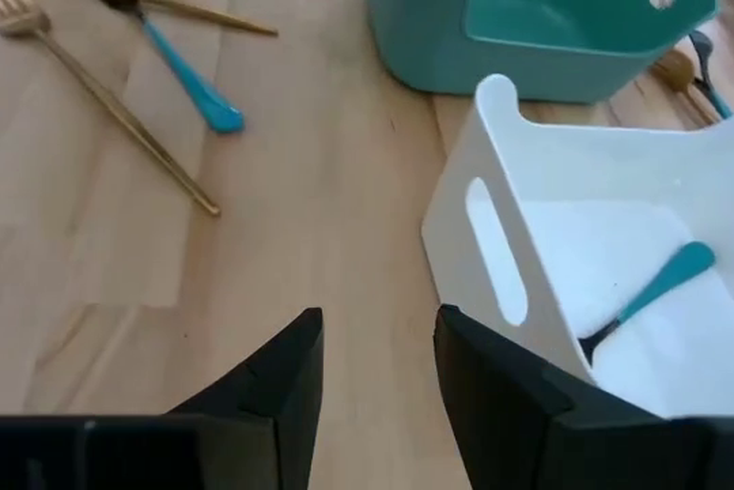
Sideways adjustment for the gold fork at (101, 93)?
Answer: Left 14.0 centimetres
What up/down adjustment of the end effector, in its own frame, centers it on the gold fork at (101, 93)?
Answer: Up 5.1 centimetres
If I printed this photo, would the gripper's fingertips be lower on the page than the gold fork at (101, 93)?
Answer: Yes
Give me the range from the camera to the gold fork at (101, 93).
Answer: 23.2 centimetres
